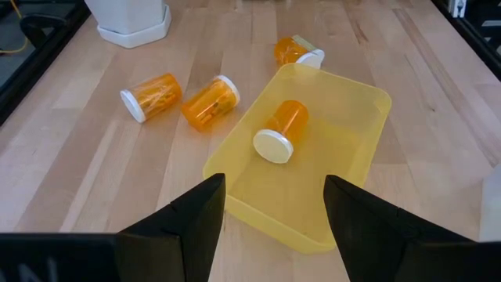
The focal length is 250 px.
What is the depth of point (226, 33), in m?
0.472
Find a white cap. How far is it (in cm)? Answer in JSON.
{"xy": [274, 147], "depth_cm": 27.9}
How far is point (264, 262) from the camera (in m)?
0.236
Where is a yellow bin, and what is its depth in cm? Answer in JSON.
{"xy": [274, 191], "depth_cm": 27.7}
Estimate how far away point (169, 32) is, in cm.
47.7
